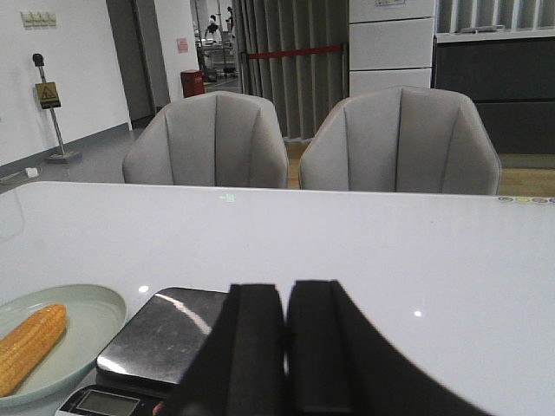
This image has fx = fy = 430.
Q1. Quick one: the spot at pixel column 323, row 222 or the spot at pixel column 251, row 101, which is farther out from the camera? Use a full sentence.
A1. Between the spot at pixel column 323, row 222 and the spot at pixel column 251, row 101, the one that lies farther from the camera is the spot at pixel column 251, row 101.

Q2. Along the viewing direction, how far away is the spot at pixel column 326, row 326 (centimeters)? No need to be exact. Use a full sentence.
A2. Looking through the camera, the spot at pixel column 326, row 326 is about 9 centimeters away.

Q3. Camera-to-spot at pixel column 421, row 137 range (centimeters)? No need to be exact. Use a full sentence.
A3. The spot at pixel column 421, row 137 appears at a camera distance of 110 centimeters.

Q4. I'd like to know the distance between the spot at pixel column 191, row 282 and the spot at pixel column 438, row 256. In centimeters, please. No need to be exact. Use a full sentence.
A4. The Euclidean distance from the spot at pixel column 191, row 282 to the spot at pixel column 438, row 256 measures 36 centimeters.

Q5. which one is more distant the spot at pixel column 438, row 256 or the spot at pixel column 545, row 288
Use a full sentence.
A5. Comparing the spot at pixel column 438, row 256 with the spot at pixel column 545, row 288, the object at greater depth is the spot at pixel column 438, row 256.

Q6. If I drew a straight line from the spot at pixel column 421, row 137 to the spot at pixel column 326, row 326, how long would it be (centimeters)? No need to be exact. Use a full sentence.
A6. The 3D distance between the spot at pixel column 421, row 137 and the spot at pixel column 326, row 326 comes to 108 centimeters.

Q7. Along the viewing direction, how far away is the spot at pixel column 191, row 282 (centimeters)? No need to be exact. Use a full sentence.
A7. The spot at pixel column 191, row 282 is at a depth of 62 centimeters.

